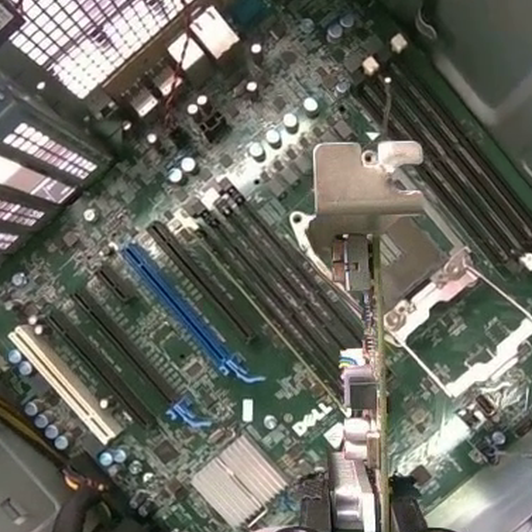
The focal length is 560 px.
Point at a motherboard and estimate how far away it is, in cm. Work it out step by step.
Pixel: (168, 332)
Edges: (129, 128), (455, 488)
Apparent size = √((455 - 129)² + (488 - 128)²) = 486 px
Actual size ≈ 29.3 cm
Depth = focal length × actual size / apparent size = 560 × 29.3 / 486 = 33.8 cm
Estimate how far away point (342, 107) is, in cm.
32.5
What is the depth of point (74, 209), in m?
0.331
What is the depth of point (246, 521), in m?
0.339
